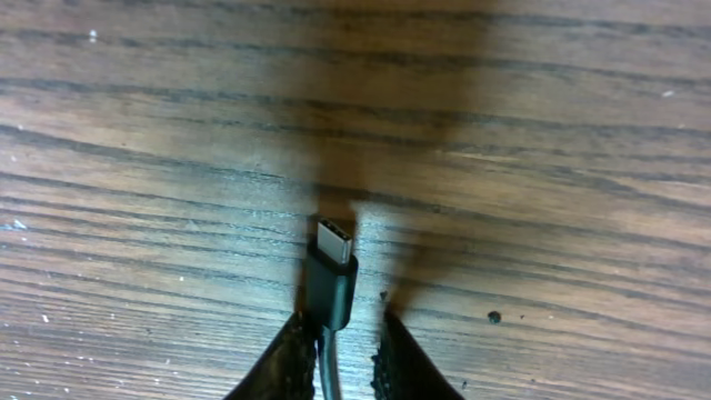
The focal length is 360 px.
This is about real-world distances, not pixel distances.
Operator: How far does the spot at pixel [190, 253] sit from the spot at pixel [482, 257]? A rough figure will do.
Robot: About 7 cm
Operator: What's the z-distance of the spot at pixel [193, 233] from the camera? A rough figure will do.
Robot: About 8 cm
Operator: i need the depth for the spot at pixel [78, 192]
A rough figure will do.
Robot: About 8 cm
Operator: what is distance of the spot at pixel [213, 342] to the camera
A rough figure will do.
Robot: About 11 cm
